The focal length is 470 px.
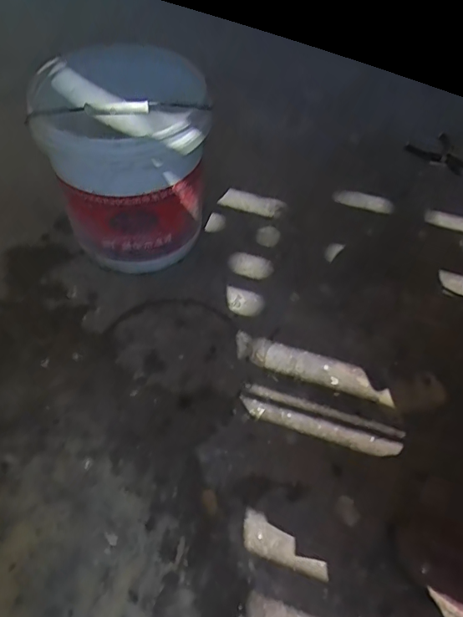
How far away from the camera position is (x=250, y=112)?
122.1 centimetres

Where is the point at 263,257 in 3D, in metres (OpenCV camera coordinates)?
(0.058, -0.091, 0.851)

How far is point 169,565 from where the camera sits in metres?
0.538

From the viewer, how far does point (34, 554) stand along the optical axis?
21.19 inches

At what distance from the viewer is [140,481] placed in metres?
0.594

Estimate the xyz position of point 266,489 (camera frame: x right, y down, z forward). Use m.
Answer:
(0.043, 0.226, 0.593)

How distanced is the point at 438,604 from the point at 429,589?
1.6 centimetres

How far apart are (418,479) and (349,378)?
0.161 m

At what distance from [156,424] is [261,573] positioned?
0.224 m

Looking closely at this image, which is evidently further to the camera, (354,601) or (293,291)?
(293,291)

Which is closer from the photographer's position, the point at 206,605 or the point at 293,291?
the point at 206,605

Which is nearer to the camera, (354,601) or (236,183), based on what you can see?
(354,601)

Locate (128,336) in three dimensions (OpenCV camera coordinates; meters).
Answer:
(-0.161, 0.044, 0.740)

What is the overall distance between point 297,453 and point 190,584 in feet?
0.658

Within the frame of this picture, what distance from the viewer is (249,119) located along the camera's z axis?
4.063 feet

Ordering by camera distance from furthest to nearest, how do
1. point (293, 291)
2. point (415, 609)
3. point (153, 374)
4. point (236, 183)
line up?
1. point (236, 183)
2. point (293, 291)
3. point (153, 374)
4. point (415, 609)

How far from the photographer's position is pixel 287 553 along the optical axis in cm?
54.8

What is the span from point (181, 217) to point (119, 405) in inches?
12.01

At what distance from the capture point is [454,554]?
53.0cm

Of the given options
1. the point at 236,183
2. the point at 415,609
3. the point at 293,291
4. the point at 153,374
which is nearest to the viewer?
the point at 415,609

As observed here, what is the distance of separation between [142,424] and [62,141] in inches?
15.08

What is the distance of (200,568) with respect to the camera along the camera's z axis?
1.756 feet

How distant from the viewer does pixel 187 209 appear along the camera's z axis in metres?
0.771
